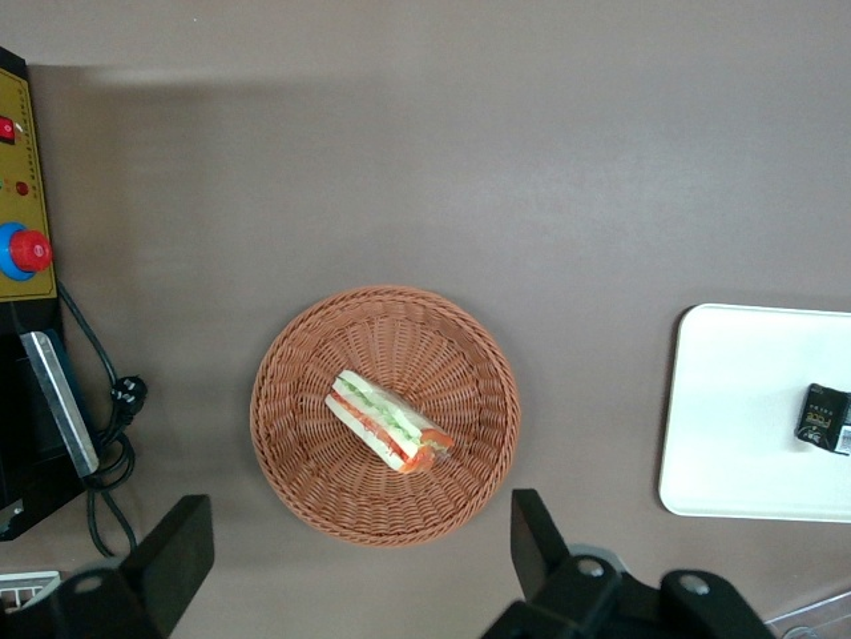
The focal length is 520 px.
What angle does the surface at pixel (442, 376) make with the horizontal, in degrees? 1
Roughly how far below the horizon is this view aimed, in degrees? 84
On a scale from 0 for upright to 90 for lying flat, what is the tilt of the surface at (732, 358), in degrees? 90
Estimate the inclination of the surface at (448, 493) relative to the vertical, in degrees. 41
